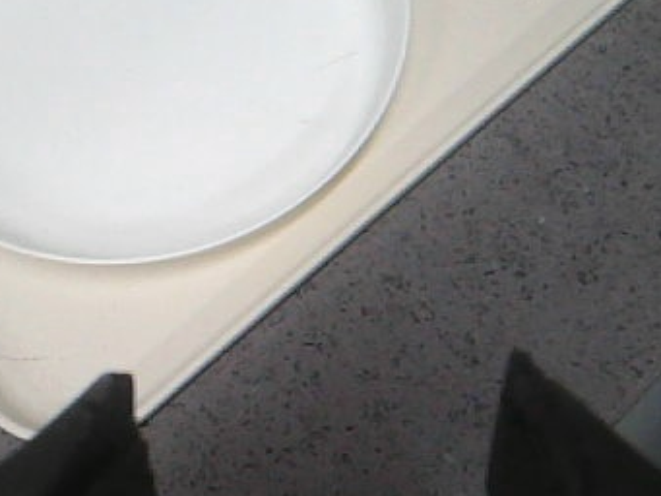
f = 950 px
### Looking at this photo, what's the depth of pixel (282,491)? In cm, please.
27.6 cm

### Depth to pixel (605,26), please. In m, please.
0.333 m

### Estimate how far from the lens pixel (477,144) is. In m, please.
0.317 m

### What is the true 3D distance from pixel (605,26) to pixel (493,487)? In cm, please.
25.2 cm

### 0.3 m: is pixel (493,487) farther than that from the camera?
no

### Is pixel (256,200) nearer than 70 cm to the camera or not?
yes

